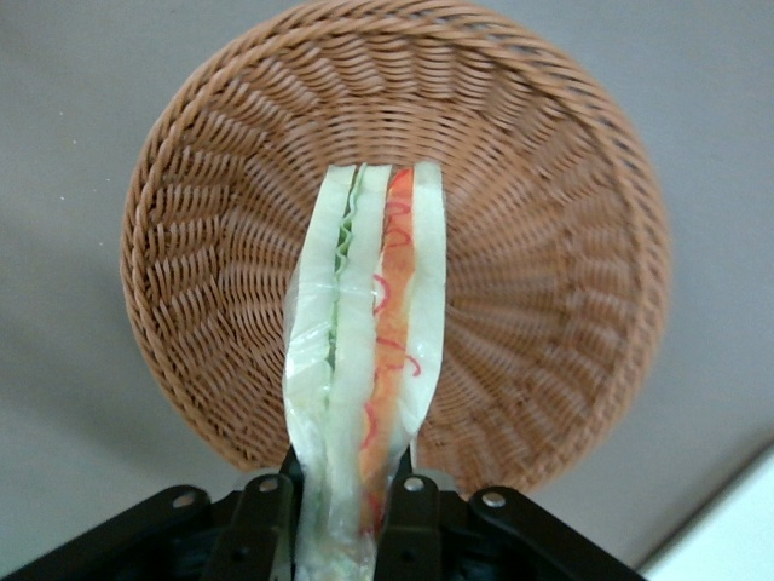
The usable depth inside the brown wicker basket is 0.045 meters.
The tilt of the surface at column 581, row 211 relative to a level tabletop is 62 degrees.
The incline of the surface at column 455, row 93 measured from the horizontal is 63 degrees.
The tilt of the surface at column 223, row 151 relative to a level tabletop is 62 degrees.
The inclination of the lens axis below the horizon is 72 degrees.
